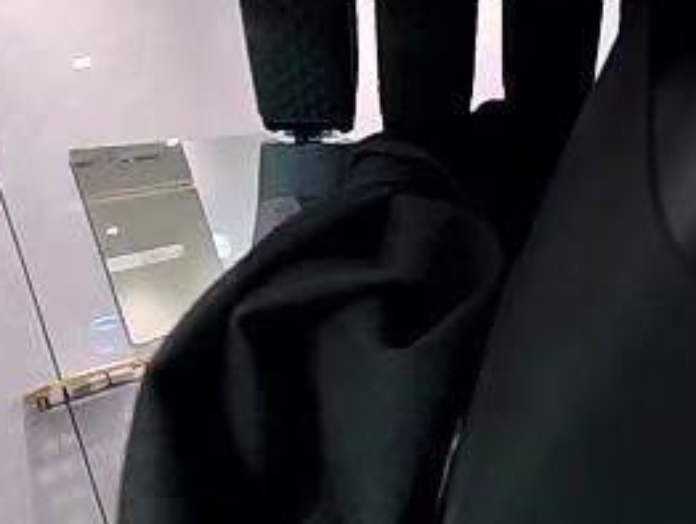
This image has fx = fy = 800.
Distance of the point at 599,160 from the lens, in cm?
6
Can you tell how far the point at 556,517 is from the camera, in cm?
7
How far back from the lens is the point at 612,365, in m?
0.06
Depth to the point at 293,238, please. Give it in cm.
9
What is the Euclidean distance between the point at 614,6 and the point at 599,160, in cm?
5
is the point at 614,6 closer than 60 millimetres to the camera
Nope.
